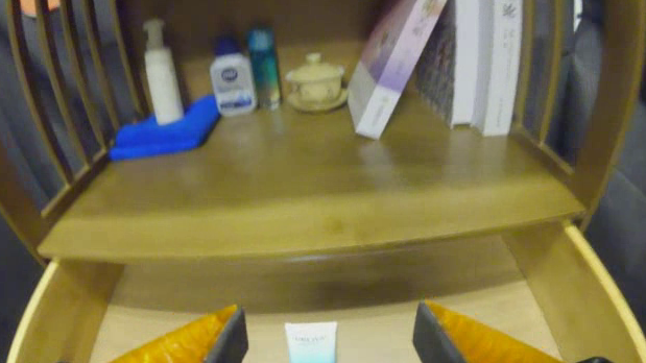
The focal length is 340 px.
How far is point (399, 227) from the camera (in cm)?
25.6
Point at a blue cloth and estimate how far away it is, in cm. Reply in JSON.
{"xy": [166, 134], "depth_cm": 41.8}
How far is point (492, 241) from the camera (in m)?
0.374
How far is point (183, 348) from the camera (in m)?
0.097
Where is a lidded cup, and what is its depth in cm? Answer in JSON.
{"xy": [315, 81], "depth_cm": 44.7}
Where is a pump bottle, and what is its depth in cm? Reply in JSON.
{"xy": [162, 74], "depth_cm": 46.2}
